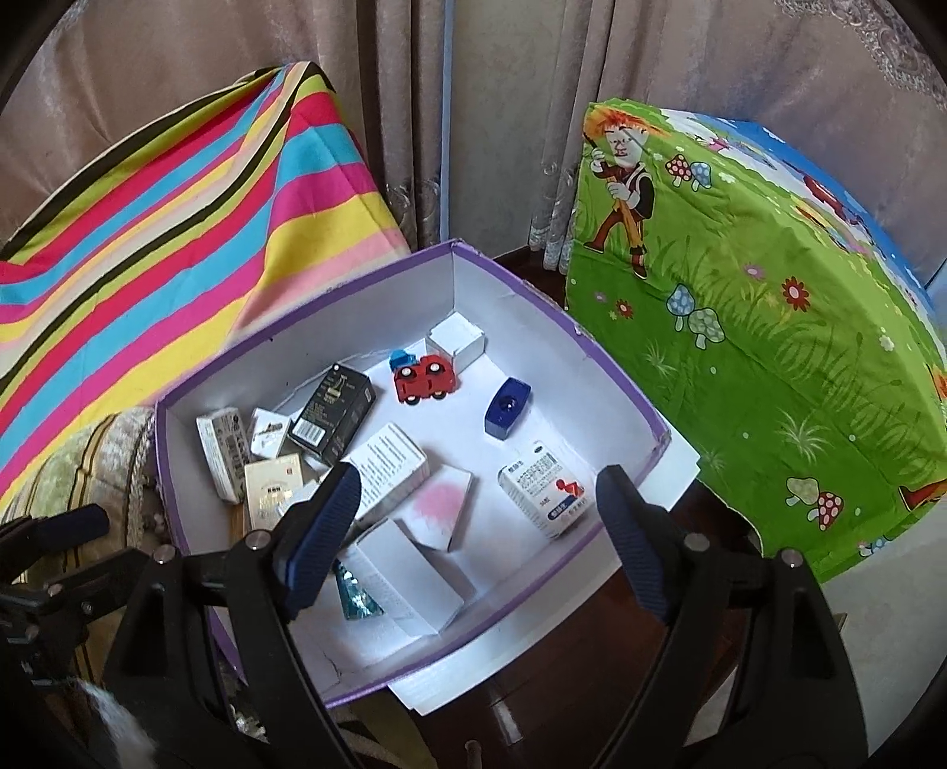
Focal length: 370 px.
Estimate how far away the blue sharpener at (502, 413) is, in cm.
32.3
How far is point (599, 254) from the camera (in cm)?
51.8
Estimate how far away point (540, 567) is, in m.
0.197
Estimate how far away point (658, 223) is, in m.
0.402
